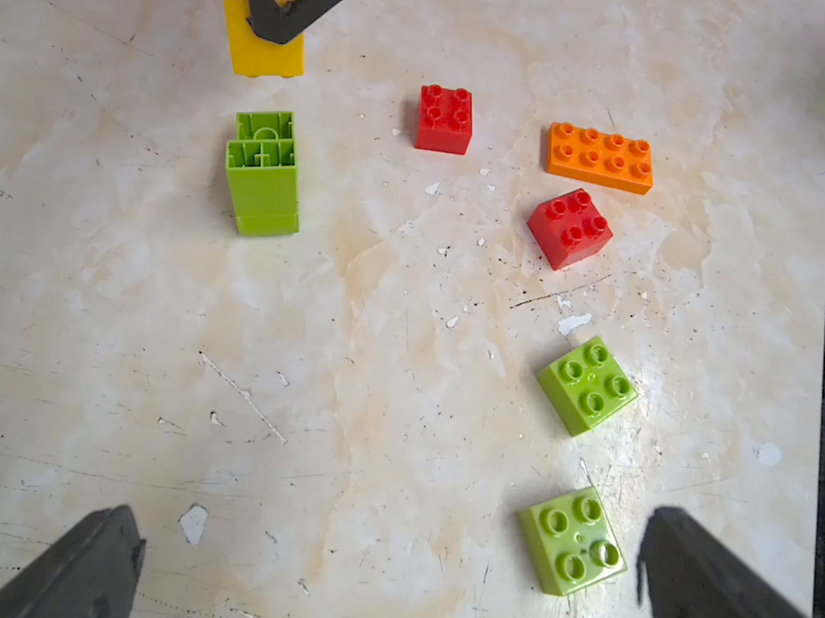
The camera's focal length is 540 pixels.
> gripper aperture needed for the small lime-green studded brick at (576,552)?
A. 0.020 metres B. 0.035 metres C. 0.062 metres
B
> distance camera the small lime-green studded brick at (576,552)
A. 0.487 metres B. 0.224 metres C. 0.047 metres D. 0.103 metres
B
